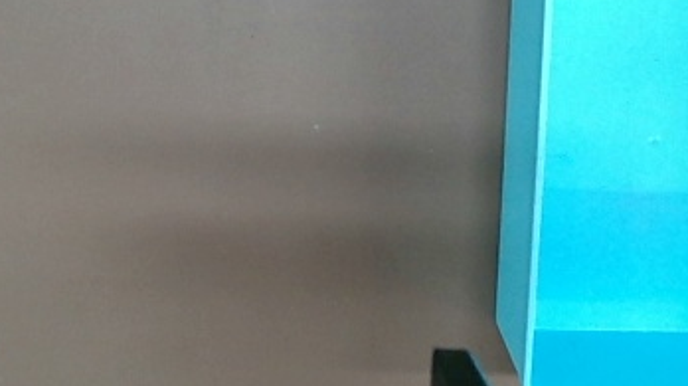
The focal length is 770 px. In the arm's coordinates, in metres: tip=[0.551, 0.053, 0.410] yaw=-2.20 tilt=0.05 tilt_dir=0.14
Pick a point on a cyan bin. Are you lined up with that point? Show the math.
Cyan bin: pixel (528, 204)
Where the gripper would land: (262, 122)
Gap right in the picture ~ 0.175 m
Gap up in the picture ~ -0.047 m
Picture right, in the arm's axes = (cos(yaw), sin(yaw)) = (cos(-2.20), sin(-2.20)) = (-0.589, -0.808)
Picture up, in the arm's axes = (-sin(yaw), cos(yaw)) = (0.808, -0.589)
Move = gap right * picture right + gap up * picture up = 0.175 * (-0.589, -0.808) + (-0.047) * (0.808, -0.589) = (-0.141, -0.114) m
Target = tip + move = (0.551, 0.053) + (-0.141, -0.114) = (0.410, -0.061) m
Length of the move = sqrt((-0.141)**2 + (-0.114)**2) = 0.181 m
Lined up (within 0.02 m)? 0.181 >= 0.02, so no
